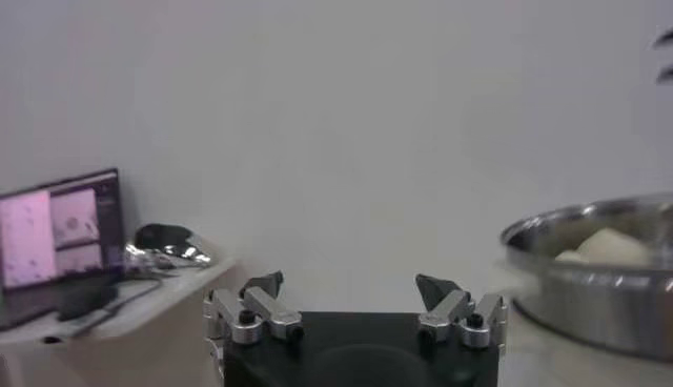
depth check: pixel (563, 349) beyond pixel (282, 159)?
no
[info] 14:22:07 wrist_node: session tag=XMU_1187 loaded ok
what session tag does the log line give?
XMU_1187
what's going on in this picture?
a robot gripper faces a plain pale wall, with a laptop on a white surface to the left and a metal bowl holding some pale lumps to the right.
Would you say pixel (157, 359) or the pale baozi at pixel (611, 246) is farther from the camera?
pixel (157, 359)
In terms of distance to the camera, which is greater: pixel (602, 103) or pixel (47, 119)?
pixel (47, 119)
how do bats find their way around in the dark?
most of them make high-pitched calls and listen for the echoes.
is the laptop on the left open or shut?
open
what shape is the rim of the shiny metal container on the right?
round
